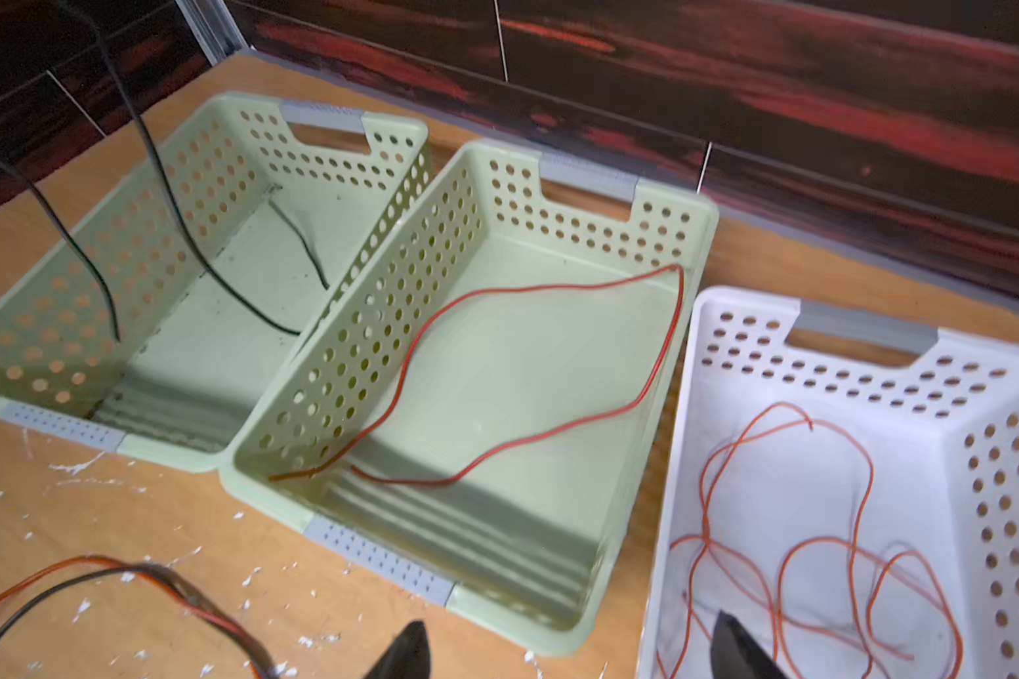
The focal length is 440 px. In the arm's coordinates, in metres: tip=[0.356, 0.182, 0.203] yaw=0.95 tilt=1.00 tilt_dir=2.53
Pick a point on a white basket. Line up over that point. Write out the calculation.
White basket: pixel (1012, 519)
Going straight down, the gripper lands at: (563, 653)
Error right in the image ≈ 0.257 m
Error up in the image ≈ 0.061 m
Image right, in the arm's axes = (cos(yaw), sin(yaw)) = (cos(0.95), sin(0.95)) = (0.582, 0.813)
Image up, in the arm's axes = (-sin(yaw), cos(yaw)) = (-0.813, 0.582)
Move = error right × image right + error up × image up = 0.257 × (0.582, 0.813) + 0.061 × (-0.813, 0.582) = (0.100, 0.244) m
Goal = tip + move = (0.356, 0.182) + (0.100, 0.244) = (0.456, 0.426) m
Length of the move = √(0.100² + 0.244²) = 0.264 m
Lined up already (within 0.02 m)? 0.264 ≥ 0.02, so no
